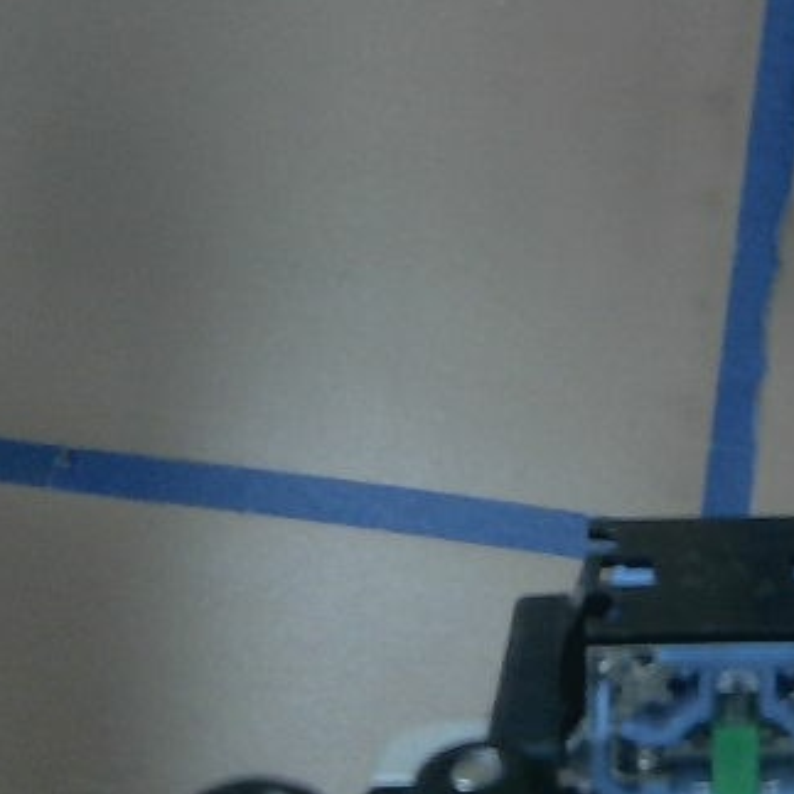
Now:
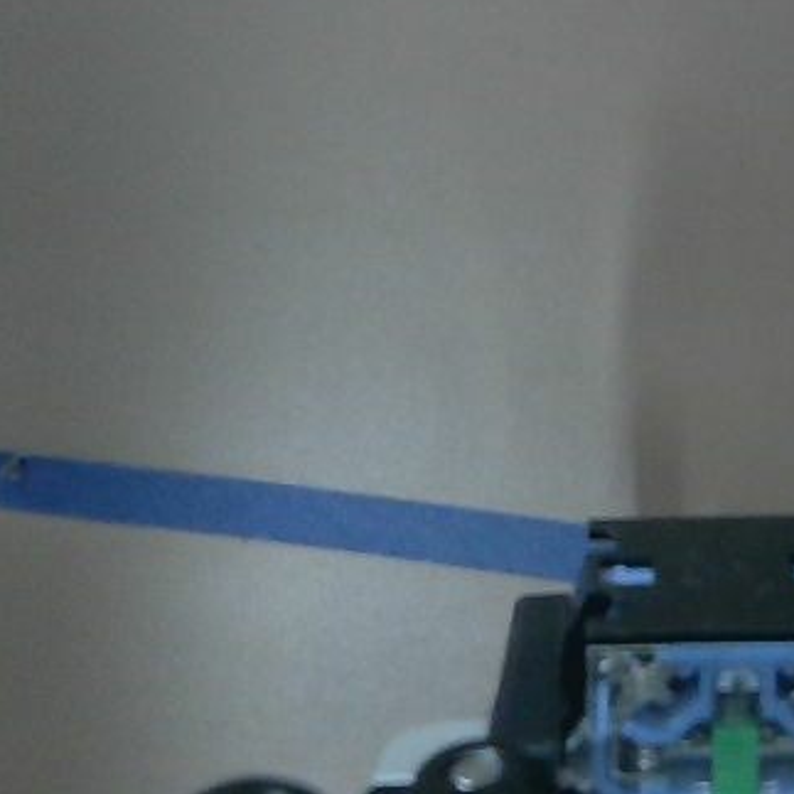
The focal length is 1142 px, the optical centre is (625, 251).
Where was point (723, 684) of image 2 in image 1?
moved
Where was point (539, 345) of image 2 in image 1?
[461, 363]
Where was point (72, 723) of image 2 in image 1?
[107, 658]
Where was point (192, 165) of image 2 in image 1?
[201, 229]
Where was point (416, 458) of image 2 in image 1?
[369, 450]
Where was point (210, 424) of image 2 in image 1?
[213, 424]
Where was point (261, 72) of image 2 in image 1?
[252, 160]
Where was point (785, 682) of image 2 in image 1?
moved
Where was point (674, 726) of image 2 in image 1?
moved
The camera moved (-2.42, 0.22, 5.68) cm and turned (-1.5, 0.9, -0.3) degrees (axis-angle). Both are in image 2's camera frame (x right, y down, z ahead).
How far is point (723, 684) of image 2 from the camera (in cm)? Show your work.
Match in image 1: it moved, so can't triangulate
Depth by eye ~ 12.9 cm
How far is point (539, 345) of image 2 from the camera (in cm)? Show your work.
Match in image 1: (461, 363)
Lens distortion: small
Without the rotation = (461, 363) rotated by (1.5, -0.9, 0.3) degrees = (443, 332)
Disparity in x = 443 - 539 = -96 px
Pixels from centre = 443 - 625 = -182 px
Depth = (focal length * move right - pixels from centre * move ahead) / disparity = (1142 * (-2.42) - (-182) * 5.68) / (-96) = (-2763.64 - (-1033.76)) / (-96) = -1729.88 / (-96) = 18.0 cm
